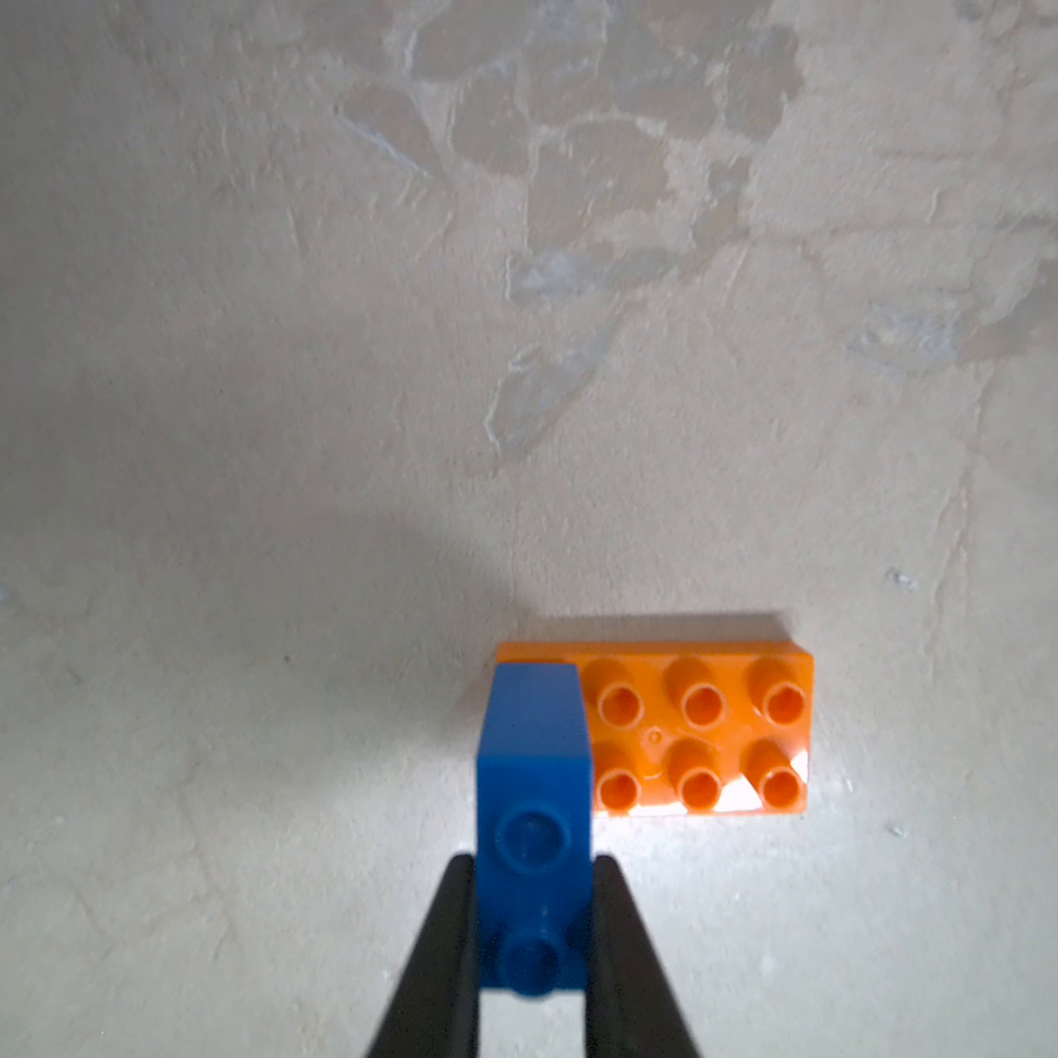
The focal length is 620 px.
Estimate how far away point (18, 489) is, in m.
0.119
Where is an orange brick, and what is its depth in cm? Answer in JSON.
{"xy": [696, 710], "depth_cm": 12.3}
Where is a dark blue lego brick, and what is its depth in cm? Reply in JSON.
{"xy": [536, 764], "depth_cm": 8.5}
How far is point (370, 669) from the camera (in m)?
0.125
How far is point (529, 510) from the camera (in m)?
0.123
